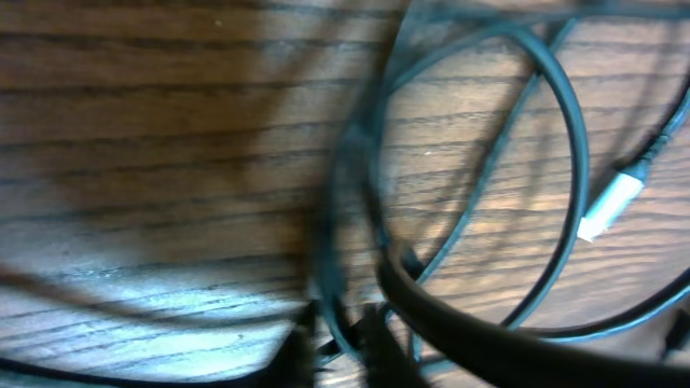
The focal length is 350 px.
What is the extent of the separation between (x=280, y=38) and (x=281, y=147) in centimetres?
2.2

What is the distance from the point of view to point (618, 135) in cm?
12.1

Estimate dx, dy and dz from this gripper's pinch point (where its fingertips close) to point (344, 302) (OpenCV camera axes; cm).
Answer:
(0.0, -0.1, 1.1)

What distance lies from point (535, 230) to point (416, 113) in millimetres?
76

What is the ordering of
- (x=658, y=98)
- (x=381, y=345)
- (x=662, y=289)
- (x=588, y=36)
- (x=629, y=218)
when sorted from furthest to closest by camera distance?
(x=662, y=289) → (x=629, y=218) → (x=658, y=98) → (x=588, y=36) → (x=381, y=345)

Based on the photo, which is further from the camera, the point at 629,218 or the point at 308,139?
the point at 629,218

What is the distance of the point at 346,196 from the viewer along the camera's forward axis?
3.54 inches

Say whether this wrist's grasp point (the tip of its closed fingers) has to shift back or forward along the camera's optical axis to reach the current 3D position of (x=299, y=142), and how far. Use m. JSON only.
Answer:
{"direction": "back", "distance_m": 0.017}

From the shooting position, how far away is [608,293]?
0.183 metres

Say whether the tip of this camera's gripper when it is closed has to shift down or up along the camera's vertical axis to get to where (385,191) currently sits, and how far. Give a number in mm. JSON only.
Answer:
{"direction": "up", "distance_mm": 35}

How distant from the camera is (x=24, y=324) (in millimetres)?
75

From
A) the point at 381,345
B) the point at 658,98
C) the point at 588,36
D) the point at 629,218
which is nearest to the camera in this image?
the point at 381,345

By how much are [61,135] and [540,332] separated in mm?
203

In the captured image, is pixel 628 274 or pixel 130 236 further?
pixel 628 274

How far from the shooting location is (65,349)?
0.264 ft

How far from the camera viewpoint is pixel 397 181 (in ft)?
0.309

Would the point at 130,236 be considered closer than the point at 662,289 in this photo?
Yes

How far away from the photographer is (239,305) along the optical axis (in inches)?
3.68

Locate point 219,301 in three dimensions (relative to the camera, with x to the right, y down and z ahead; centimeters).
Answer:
(-3.3, 2.8, 9.0)

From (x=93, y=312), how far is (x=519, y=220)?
0.127 metres

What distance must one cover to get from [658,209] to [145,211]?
0.670 feet

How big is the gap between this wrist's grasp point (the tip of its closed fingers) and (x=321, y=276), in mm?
13

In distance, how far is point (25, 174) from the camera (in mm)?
62

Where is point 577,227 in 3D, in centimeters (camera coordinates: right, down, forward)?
(9.0, 1.3, 13.6)

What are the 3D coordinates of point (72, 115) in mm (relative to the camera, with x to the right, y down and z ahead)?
(-48, -14, 60)

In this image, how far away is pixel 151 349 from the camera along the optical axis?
8.9 centimetres
